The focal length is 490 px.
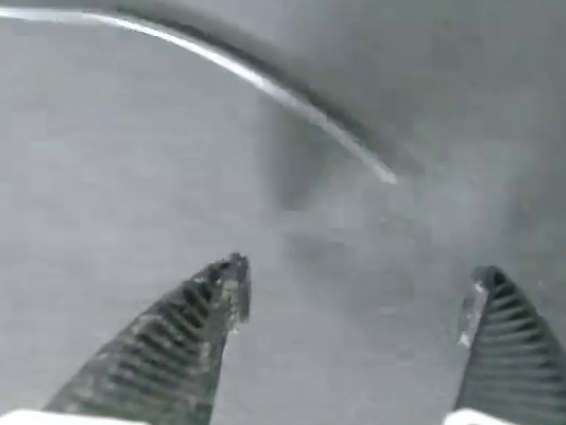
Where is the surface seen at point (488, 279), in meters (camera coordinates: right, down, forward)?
(0.047, 0.015, 0.113)

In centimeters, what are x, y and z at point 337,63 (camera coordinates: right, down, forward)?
(1.2, -3.2, 10.6)

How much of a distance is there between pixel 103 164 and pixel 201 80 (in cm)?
3.4

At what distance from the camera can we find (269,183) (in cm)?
12.2

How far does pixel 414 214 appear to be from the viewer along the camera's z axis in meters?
0.12

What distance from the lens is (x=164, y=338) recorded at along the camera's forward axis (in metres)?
0.10

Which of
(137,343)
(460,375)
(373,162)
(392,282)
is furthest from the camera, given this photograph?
(460,375)

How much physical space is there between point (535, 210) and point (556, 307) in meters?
0.04

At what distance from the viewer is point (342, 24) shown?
0.334 ft

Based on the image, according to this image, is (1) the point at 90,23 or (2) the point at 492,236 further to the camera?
(2) the point at 492,236

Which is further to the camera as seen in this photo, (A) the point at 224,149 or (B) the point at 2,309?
(B) the point at 2,309

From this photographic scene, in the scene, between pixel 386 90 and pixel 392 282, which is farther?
pixel 392 282

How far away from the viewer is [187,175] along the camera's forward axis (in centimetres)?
12.2

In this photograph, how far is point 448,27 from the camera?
9.9 centimetres

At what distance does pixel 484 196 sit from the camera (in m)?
0.12

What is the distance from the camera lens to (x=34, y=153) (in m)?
0.12

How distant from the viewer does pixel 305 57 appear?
0.11 m

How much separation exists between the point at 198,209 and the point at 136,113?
0.03 metres

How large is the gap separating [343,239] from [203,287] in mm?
40

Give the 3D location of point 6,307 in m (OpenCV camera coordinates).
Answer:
(-0.084, 0.029, 0.152)

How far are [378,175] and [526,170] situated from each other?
0.03m

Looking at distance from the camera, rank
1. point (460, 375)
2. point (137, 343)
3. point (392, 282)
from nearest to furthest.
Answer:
point (137, 343)
point (392, 282)
point (460, 375)
